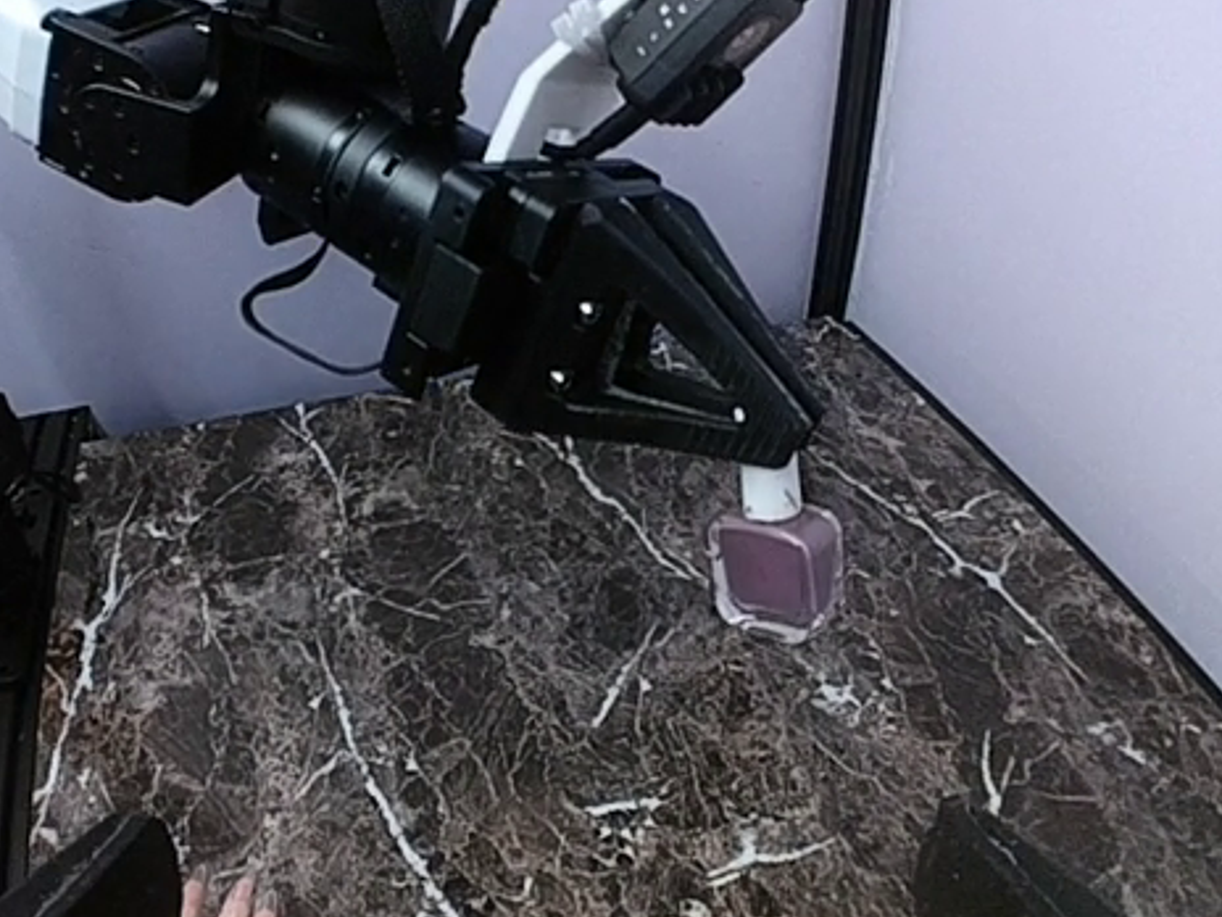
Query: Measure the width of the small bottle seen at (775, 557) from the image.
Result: Approximately 37mm.
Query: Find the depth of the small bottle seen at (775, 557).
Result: The camera is 237mm from the small bottle seen at (775, 557).
